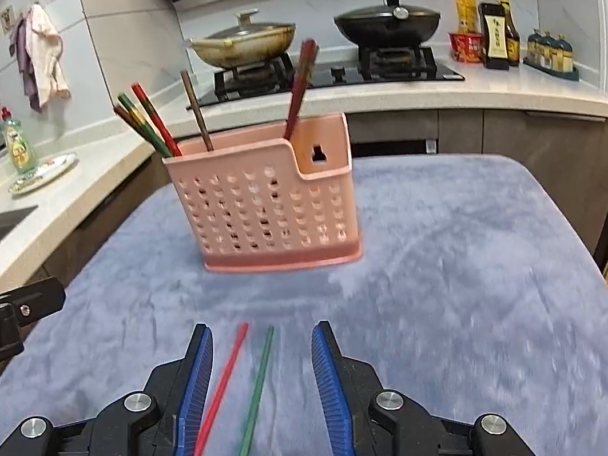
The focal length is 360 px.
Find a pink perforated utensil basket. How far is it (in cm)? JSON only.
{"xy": [266, 202], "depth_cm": 34.3}
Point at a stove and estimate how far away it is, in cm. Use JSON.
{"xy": [388, 65], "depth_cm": 87.9}
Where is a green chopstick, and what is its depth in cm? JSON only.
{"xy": [130, 106], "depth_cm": 31.2}
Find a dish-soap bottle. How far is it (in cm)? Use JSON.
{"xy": [22, 155], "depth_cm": 87.0}
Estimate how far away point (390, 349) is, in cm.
27.1
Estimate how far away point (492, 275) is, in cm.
29.9
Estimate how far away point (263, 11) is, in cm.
110.9
